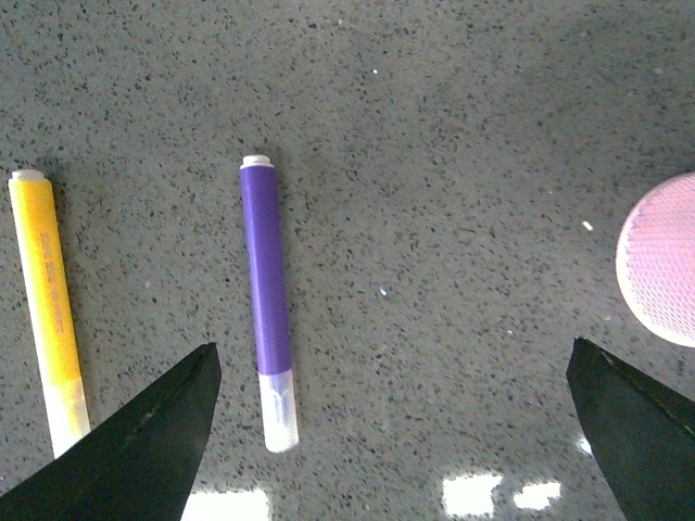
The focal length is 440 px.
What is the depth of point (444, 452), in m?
0.20
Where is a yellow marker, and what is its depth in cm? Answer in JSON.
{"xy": [29, 189], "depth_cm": 18.9}
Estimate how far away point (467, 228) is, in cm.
20.0
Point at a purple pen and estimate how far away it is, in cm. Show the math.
Position in the image: (258, 181)
Edges: (256, 155), (281, 450)
Span in pixels = √((281 − 256)² + (450 − 155)²) = 296 px
Actual span ≈ 13.2 cm
Depth = focal length × actual span ÷ span in pixels = 440 × 13.2 ÷ 296 = 19.6 cm
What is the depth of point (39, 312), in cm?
19.2
